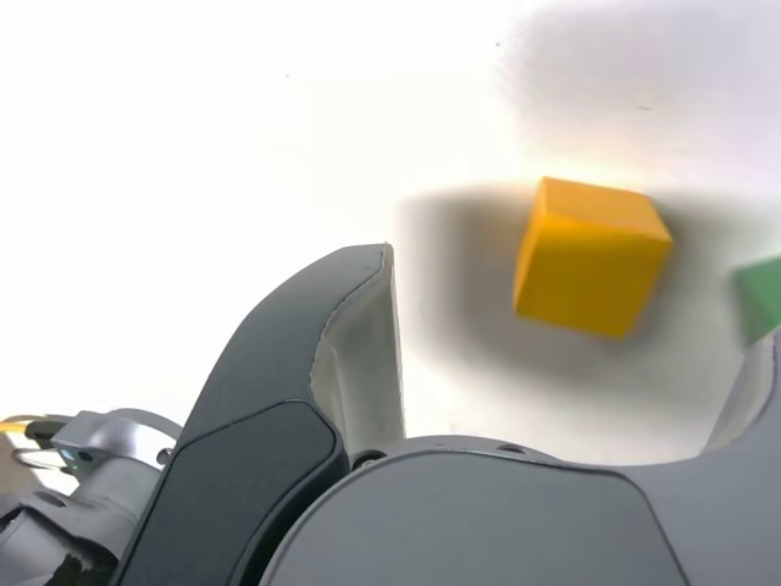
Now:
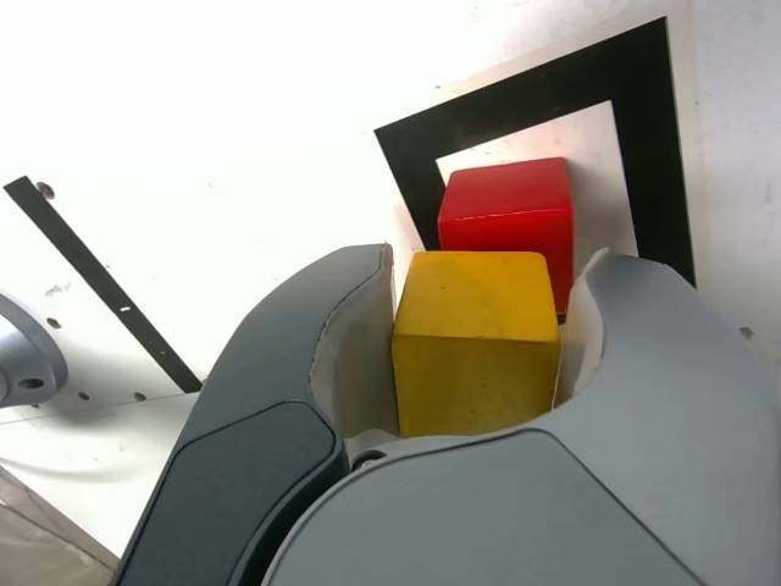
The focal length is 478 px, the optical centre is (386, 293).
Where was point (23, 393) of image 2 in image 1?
hidden
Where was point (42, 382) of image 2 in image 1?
hidden
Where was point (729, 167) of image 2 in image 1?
out of view
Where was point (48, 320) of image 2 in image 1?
hidden
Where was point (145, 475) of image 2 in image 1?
hidden
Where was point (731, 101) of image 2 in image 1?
out of view
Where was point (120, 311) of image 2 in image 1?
hidden
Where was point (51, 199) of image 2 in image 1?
hidden
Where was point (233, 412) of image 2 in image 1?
on the gripper
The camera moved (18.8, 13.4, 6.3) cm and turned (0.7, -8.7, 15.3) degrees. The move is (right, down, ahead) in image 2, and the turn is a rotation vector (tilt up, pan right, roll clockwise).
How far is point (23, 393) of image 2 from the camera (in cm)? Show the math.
Match in image 1: hidden, so can't triangulate
Depth by eye ≈ 31.2 cm
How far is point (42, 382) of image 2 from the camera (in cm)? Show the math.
Match in image 1: hidden, so can't triangulate
Depth by eye ≈ 30.9 cm
